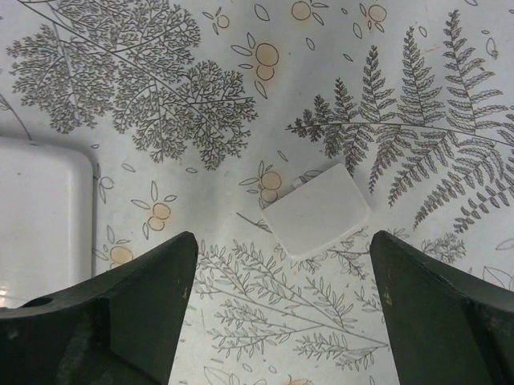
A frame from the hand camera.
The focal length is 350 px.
What side-to-side motion aligns the claw with the small white battery cover at pixel (30, 176)? Reply in plain English.
The lateral offset of the small white battery cover at pixel (30, 176) from the gripper fingertips is 0.119 metres to the left.
Camera-to-small white battery cover at pixel (30, 176) range? Reply in plain English.
The depth at the small white battery cover at pixel (30, 176) is 0.162 metres.
